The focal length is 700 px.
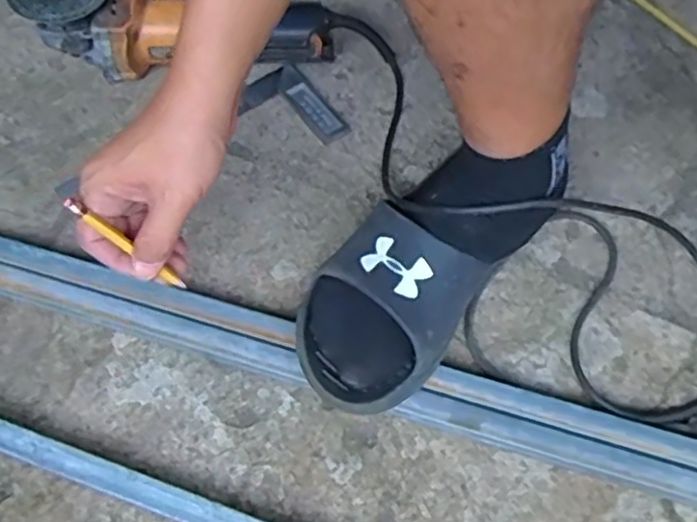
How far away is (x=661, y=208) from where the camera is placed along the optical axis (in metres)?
0.627

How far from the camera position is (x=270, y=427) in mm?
519

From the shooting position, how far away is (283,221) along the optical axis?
0.605 m

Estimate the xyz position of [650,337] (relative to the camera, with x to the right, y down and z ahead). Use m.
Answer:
(0.243, 0.062, 0.567)

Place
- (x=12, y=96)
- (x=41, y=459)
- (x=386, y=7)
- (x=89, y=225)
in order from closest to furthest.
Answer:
(x=89, y=225), (x=41, y=459), (x=12, y=96), (x=386, y=7)

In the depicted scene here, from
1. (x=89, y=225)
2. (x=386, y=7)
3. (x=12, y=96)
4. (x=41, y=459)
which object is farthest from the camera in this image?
(x=386, y=7)

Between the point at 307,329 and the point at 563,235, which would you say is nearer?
the point at 307,329

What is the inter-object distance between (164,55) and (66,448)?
14.22 inches

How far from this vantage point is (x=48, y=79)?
66.9 cm

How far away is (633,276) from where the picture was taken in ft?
1.939

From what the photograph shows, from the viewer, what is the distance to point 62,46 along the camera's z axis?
2.050 ft

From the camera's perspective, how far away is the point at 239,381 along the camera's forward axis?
53.5 cm

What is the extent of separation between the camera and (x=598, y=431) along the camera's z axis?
506 millimetres

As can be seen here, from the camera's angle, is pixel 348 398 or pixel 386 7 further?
pixel 386 7

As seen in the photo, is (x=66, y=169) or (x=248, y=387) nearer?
(x=248, y=387)

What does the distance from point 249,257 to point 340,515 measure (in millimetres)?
220

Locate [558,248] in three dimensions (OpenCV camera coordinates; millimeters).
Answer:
(180, -10, 602)

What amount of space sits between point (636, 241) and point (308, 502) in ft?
1.153

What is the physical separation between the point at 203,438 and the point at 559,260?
0.326 m

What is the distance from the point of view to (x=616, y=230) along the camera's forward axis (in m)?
0.607

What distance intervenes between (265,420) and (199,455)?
0.054m

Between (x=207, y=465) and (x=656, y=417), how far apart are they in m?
0.336

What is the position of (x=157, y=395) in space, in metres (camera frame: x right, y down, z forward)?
(-0.145, 0.102, 0.527)
